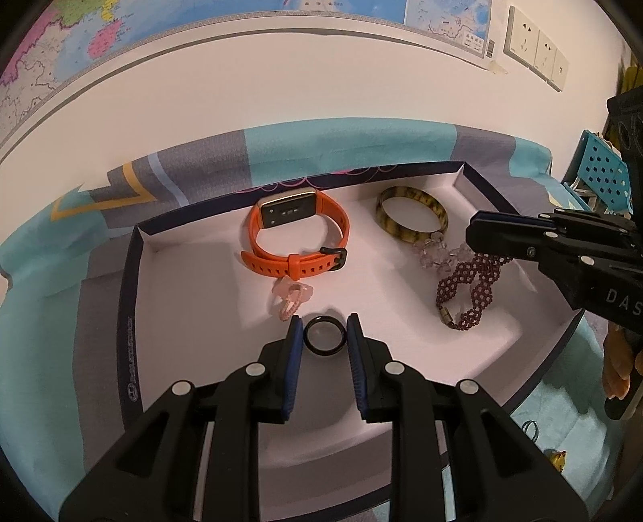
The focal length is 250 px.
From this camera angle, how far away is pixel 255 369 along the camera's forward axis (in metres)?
0.078

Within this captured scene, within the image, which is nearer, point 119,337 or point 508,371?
point 119,337

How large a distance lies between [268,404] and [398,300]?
103mm

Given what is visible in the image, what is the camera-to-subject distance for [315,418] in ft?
0.336

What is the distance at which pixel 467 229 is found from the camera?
4.66 inches

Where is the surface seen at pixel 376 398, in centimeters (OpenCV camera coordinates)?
(1.7, 4.5, 6.9)

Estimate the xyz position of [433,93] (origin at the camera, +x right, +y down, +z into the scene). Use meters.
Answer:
(0.129, -0.195, 0.221)

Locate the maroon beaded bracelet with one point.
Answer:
[468, 289]

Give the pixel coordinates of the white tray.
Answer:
(168, 305)

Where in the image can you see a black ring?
(323,335)

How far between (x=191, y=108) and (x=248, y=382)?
8.54 inches

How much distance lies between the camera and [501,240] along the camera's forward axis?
0.101 meters

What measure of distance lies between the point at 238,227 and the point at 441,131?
25.7 centimetres

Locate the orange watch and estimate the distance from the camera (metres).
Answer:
(297, 245), 0.167 metres

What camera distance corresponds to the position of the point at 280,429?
0.320ft

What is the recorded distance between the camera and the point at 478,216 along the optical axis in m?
0.115

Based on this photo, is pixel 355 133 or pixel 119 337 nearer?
pixel 119 337

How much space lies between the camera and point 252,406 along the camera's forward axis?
0.212 feet

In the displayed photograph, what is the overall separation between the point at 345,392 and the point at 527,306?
0.515ft

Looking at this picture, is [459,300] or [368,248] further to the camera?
[368,248]

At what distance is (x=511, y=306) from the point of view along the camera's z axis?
0.144 m
